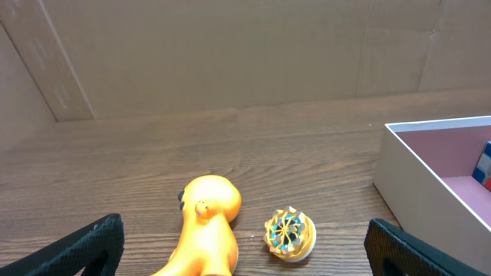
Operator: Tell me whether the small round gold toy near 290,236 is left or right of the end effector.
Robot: Right, that's it.
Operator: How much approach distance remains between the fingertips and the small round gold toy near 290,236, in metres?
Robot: 0.108 m more.
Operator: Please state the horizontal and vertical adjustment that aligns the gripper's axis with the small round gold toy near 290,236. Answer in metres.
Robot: It's 0.044 m to the right and 0.123 m down in the gripper's frame.
